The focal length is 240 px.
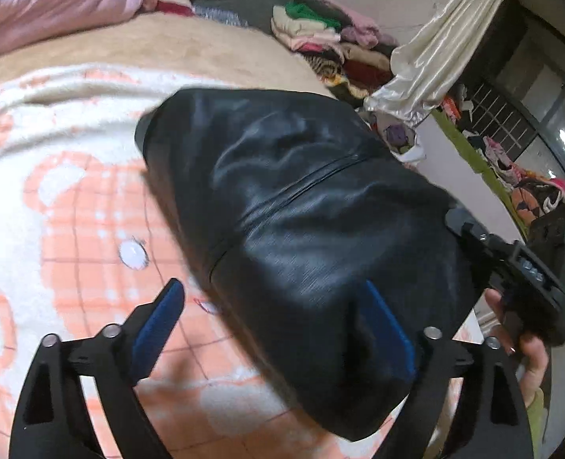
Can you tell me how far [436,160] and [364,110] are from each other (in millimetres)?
635

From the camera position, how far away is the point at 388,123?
53.10 inches

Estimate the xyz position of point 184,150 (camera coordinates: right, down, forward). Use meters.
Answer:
(-0.070, -0.056, 0.157)

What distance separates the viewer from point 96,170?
19.9 centimetres

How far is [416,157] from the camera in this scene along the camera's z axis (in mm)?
1301

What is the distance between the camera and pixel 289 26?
112.7 centimetres

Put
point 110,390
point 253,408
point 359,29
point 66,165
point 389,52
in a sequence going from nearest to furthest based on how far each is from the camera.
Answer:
point 110,390
point 253,408
point 66,165
point 359,29
point 389,52

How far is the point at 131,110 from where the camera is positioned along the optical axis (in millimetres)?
266

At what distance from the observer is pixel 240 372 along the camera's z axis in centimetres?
16.5

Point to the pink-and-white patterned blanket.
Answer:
(54, 204)

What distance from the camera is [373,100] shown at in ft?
4.705

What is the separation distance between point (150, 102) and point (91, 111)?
0.099m

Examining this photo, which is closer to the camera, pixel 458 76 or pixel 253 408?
pixel 253 408

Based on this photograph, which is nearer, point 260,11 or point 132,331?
point 132,331

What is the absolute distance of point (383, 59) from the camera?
51.33 inches

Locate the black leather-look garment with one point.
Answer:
(311,212)

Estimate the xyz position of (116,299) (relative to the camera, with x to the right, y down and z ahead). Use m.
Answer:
(-0.128, 0.057, 0.151)

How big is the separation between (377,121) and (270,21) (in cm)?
107.2

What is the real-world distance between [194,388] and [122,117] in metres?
0.325
